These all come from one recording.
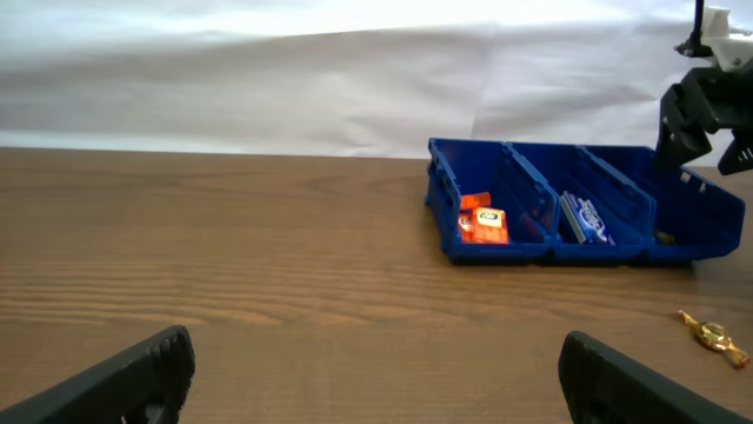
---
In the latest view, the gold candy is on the right.
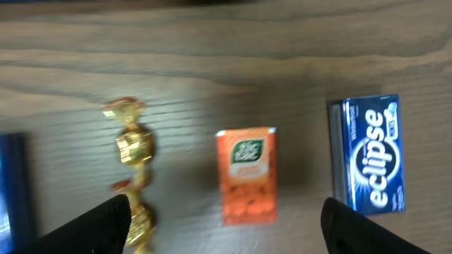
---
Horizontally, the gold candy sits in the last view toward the left.
